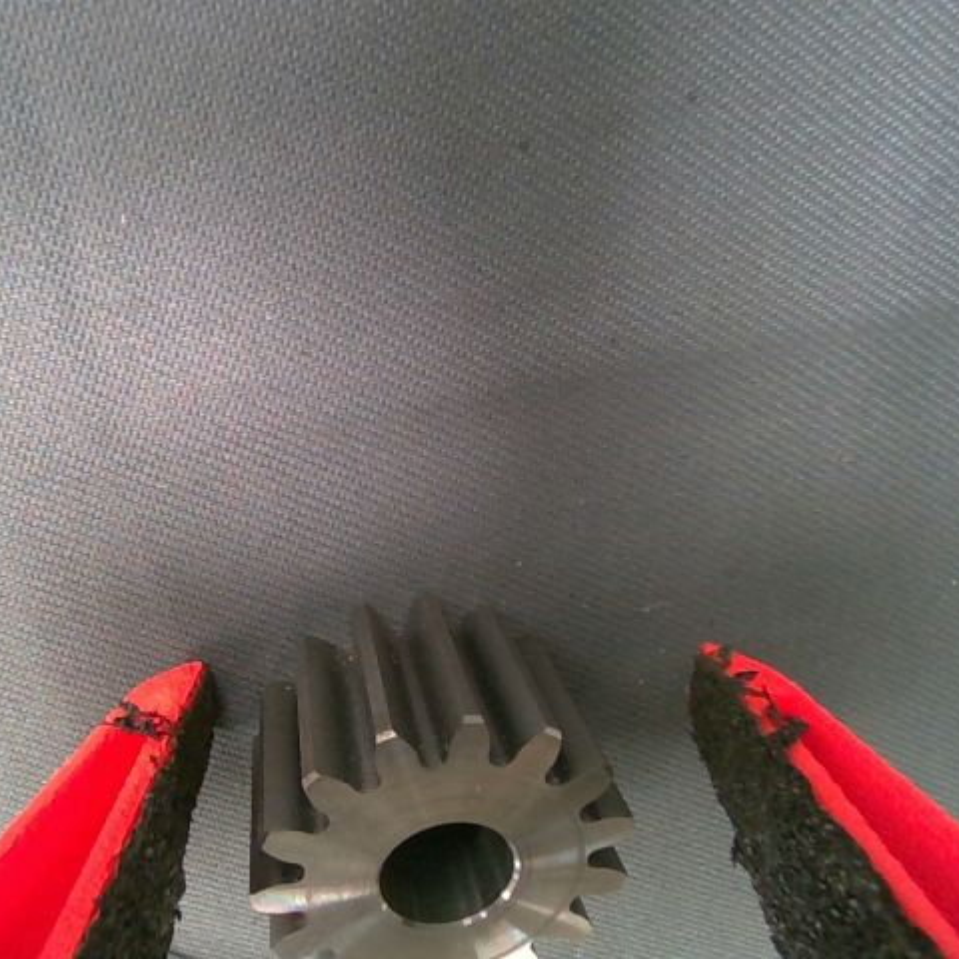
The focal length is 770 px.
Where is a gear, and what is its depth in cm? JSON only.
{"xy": [442, 810], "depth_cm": 8.0}
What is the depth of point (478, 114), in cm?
7.6
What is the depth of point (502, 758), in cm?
8.0
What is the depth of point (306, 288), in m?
0.08
